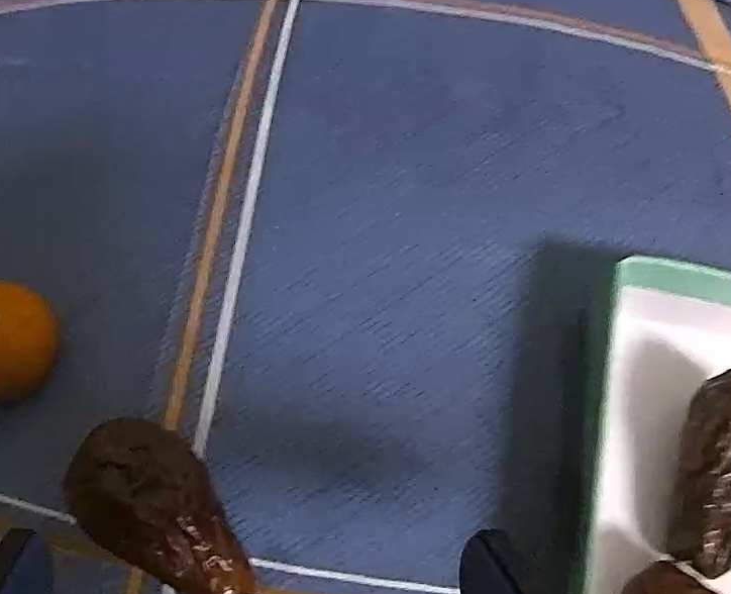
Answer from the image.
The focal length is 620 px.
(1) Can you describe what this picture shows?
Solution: A blue surface with white and orange lines holds a round orange object, a shiny dark brown object that narrows at one end, and a white and green container with brown items in it.
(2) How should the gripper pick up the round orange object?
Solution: Close the fingers gently around its middle so it isn't squashed and doesn't roll away.
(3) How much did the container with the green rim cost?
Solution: I can't tell its price from a photo.
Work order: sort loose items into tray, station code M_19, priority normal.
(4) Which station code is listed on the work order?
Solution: M_19
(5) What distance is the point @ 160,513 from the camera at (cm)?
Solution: about 13.0 centimeters
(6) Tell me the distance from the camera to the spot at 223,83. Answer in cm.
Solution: about 22.1 centimeters
